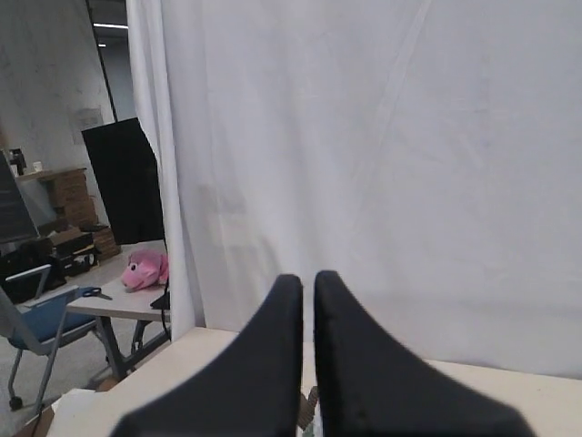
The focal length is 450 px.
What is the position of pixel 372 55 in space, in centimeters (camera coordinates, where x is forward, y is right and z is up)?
(73.6, 13.4, 23.8)

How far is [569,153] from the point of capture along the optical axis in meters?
0.646

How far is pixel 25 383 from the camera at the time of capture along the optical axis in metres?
2.376

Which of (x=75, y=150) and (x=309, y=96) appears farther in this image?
(x=75, y=150)

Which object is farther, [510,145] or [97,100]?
[97,100]

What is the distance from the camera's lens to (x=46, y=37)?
14.199ft

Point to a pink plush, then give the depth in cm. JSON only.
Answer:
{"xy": [145, 269], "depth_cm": 142.9}

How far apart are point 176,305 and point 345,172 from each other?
52.5 cm

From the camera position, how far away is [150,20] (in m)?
0.897

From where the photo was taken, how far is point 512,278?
74.1 cm

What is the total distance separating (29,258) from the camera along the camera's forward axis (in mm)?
4178

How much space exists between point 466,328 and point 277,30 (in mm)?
628

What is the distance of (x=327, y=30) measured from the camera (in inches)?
29.98

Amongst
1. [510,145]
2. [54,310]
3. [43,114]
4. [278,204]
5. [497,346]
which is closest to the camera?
[510,145]

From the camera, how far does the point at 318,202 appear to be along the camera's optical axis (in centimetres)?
87.1

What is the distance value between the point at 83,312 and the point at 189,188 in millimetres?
711

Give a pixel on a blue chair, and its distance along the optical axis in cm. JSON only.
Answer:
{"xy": [46, 328], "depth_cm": 198.1}

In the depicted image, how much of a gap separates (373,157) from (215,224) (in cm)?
39.8

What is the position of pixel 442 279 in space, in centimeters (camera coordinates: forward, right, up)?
(80.0, 27.0, -14.0)
